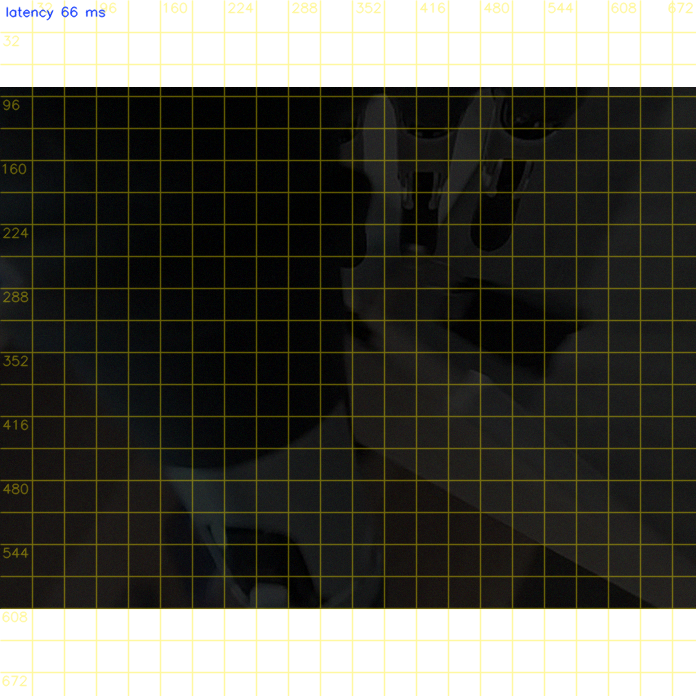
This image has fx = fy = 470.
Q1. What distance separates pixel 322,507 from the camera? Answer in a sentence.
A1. The depth of pixel 322,507 is 7.6 cm.

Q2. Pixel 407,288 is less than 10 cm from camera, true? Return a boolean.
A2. False

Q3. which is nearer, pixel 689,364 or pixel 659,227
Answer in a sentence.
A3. In the comparison between pixel 689,364 and pixel 659,227, the closer to the camera is pixel 689,364.

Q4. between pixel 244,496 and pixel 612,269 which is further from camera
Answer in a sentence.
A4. Of pixel 244,496 and pixel 612,269, the one with the larger depth is pixel 612,269.

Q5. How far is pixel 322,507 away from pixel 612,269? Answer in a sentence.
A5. The 3D distance between pixel 322,507 and pixel 612,269 comes to 115.7 cm.

